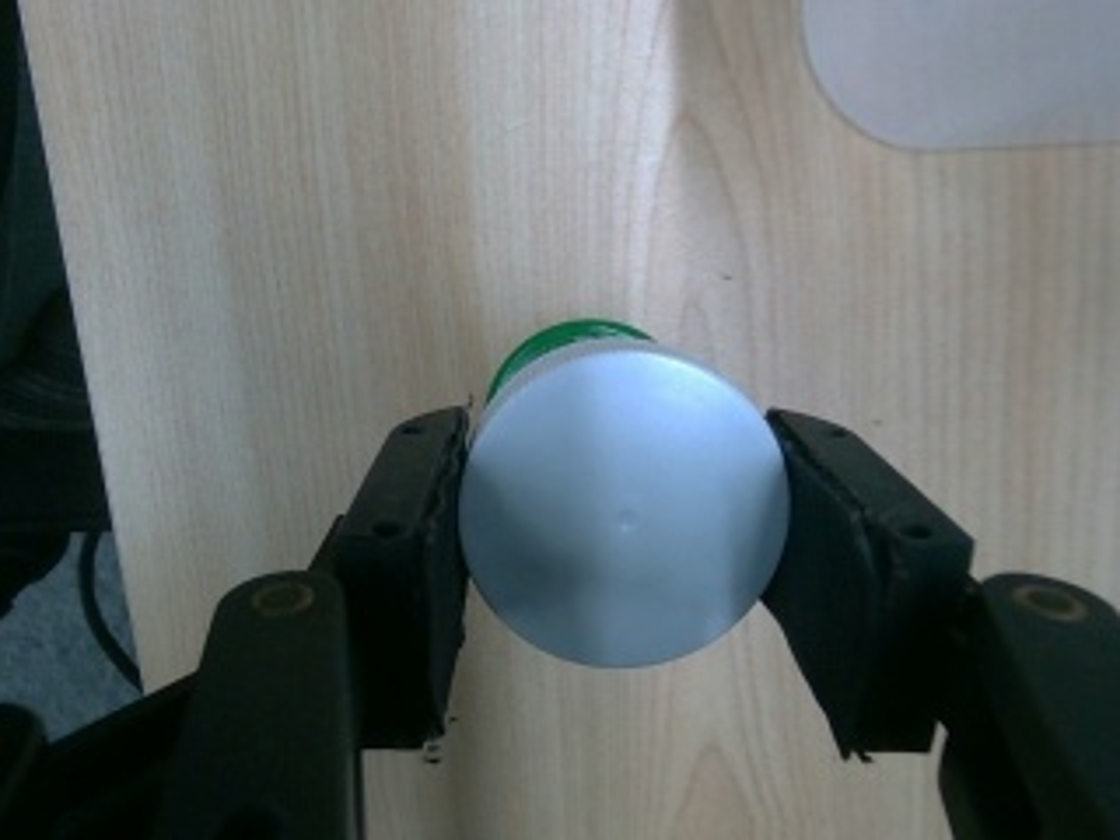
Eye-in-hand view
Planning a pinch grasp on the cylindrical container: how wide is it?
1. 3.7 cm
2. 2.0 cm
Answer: 1.
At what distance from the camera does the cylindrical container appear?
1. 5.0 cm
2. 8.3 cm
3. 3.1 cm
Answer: 2.
